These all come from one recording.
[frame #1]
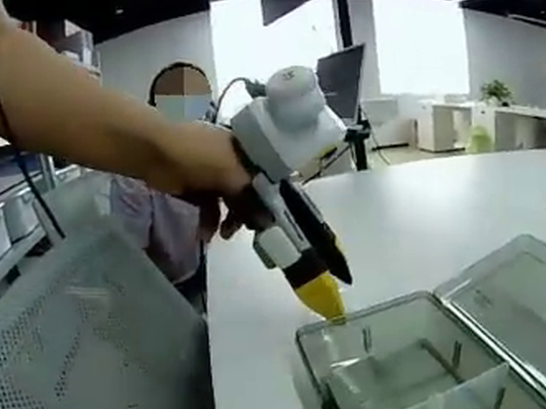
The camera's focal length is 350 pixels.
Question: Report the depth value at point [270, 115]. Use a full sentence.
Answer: From where the picture was taken, point [270, 115] is about 24.7 cm away.

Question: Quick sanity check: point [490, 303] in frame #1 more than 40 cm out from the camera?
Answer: no

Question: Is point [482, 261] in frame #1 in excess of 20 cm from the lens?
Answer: yes

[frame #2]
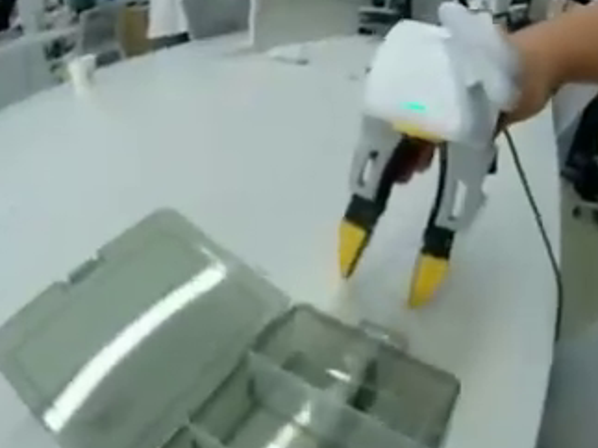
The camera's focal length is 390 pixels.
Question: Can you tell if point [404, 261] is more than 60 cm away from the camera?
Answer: no

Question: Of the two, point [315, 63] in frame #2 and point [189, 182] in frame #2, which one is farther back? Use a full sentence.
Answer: Of the two, point [315, 63] in frame #2 and point [189, 182] in frame #2, the farther is point [315, 63] in frame #2.

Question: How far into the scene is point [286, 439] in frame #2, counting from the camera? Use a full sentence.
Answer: From where the picture was taken, point [286, 439] in frame #2 is about 21.4 cm away.

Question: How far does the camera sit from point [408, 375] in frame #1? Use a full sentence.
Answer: The estimated depth of point [408, 375] in frame #1 from the camera is 22.9 cm.

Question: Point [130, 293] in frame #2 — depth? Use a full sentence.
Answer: From the lens, point [130, 293] in frame #2 is about 23.2 cm away.

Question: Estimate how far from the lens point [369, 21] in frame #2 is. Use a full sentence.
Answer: The z-distance from the camera to point [369, 21] in frame #2 is 165.3 cm.

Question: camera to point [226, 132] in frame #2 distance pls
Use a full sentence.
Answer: Point [226, 132] in frame #2 lies at roughly 58.1 cm from the camera.

